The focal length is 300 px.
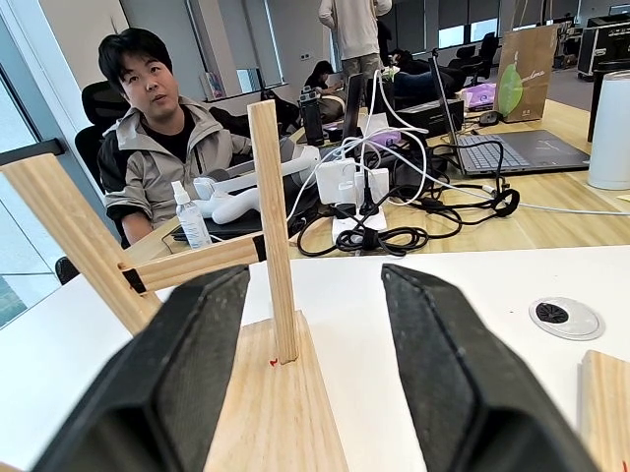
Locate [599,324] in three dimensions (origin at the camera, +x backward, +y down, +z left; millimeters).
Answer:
(-273, 65, -262)

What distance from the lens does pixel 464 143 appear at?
32.06 inches

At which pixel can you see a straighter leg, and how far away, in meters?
(273,225), 0.221 meters

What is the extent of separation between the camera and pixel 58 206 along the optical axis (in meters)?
0.204

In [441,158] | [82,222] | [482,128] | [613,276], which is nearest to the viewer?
[82,222]

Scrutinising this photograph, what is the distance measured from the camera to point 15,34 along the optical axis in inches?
44.47

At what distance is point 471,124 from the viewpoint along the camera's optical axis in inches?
41.34

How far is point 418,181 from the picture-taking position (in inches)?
24.33

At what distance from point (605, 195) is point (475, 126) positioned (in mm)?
656

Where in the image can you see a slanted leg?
(79, 236)

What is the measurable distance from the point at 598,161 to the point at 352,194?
0.402 meters

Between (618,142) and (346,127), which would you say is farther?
(346,127)

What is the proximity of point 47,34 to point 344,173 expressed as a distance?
1.398 metres

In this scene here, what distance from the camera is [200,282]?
78 millimetres

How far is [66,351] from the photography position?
0.384m

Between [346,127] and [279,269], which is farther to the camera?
[346,127]

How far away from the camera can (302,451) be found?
0.658ft

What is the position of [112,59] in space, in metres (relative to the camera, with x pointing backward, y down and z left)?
(-0.805, -0.526, 0.546)

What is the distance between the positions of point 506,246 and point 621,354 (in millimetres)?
192
